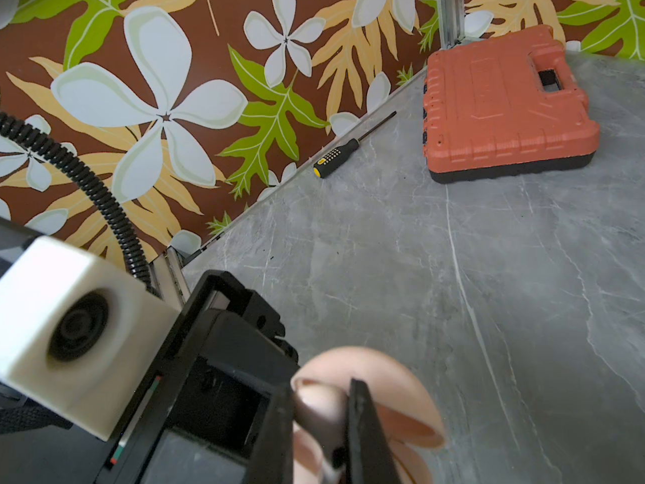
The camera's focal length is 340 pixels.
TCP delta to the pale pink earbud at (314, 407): right: 0.0 cm / down: 0.4 cm / forward: 0.2 cm
